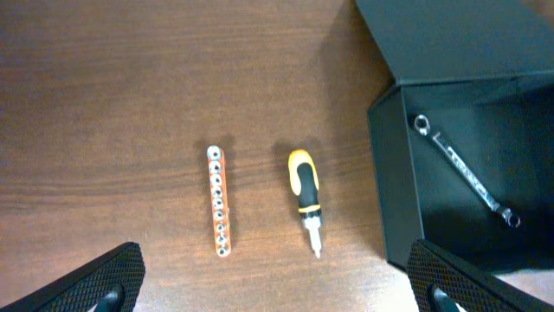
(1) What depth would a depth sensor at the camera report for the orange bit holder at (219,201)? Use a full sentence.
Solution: The orange bit holder at (219,201) sits 31.0cm from the camera.
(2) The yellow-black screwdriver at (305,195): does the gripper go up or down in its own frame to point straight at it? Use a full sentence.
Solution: To aim directly at the yellow-black screwdriver at (305,195), the end effector must shift, in its own frame, down.
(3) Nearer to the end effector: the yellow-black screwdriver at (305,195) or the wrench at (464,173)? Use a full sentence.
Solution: Of the two candidates, the wrench at (464,173) and the yellow-black screwdriver at (305,195), the one nearest the TCP is the yellow-black screwdriver.
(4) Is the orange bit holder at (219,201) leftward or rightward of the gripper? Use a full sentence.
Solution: The orange bit holder at (219,201) lies to the gripper's left.
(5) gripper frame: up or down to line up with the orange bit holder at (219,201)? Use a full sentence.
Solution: For pointing at the orange bit holder at (219,201), the required vertical shift in the gripper's frame is down.
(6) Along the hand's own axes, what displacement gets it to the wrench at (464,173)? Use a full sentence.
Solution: In the tool frame, the offset from the fingertips to the wrench at (464,173) is 22.0cm right, 9.0cm down and 21.6cm forward.
